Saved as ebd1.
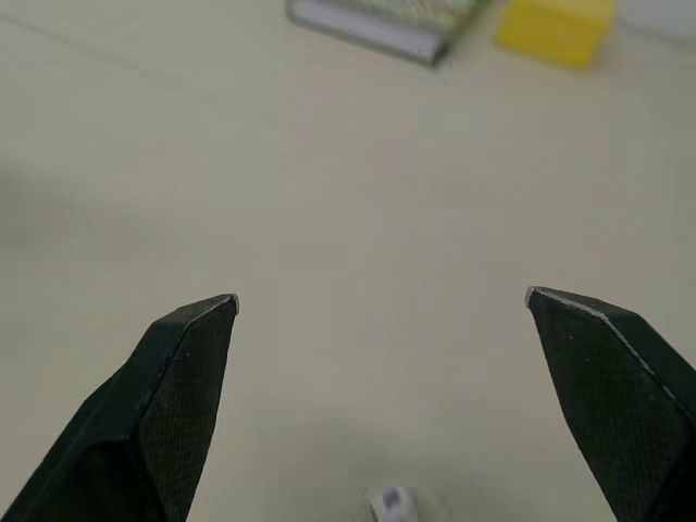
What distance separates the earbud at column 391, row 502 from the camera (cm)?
13.3
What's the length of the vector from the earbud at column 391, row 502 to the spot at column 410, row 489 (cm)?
0.7
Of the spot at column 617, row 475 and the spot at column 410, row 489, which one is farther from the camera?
spot at column 410, row 489
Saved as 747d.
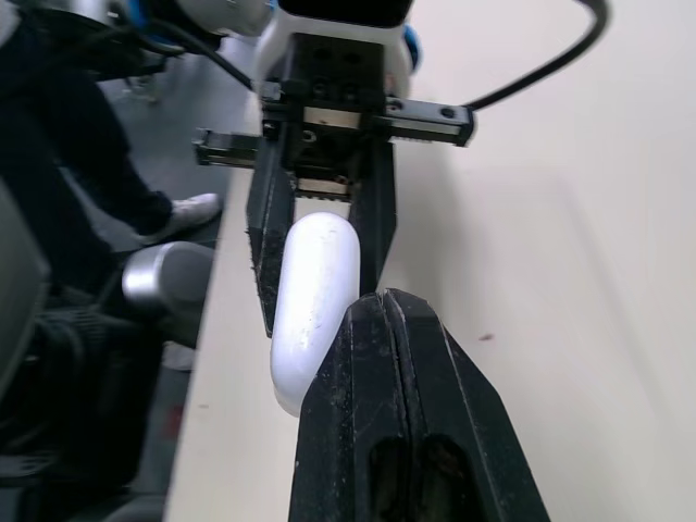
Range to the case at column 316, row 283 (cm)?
10.0
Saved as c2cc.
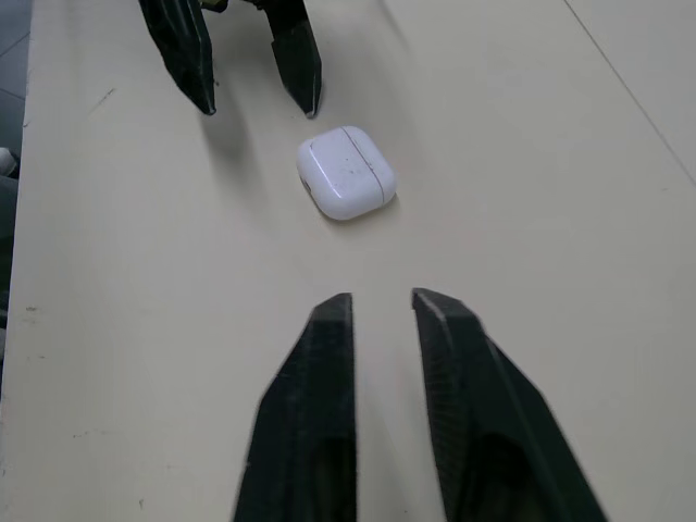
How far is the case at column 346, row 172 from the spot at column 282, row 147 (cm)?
5.0
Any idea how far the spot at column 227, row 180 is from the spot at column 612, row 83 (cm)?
27.8
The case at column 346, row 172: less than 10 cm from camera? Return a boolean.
false
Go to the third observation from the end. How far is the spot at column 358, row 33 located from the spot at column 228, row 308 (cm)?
41.2
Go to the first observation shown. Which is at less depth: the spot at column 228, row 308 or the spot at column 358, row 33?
spot at column 228, row 308
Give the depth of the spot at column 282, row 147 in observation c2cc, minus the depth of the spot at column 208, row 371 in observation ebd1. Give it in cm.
15.8
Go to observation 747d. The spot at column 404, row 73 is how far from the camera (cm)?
16.8
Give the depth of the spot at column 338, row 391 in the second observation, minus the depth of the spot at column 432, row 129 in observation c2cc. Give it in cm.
-19.5
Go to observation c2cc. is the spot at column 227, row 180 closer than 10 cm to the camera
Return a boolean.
false
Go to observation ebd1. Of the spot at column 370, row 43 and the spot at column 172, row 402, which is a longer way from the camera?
spot at column 370, row 43
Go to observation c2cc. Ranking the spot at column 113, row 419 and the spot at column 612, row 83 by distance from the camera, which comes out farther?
spot at column 612, row 83
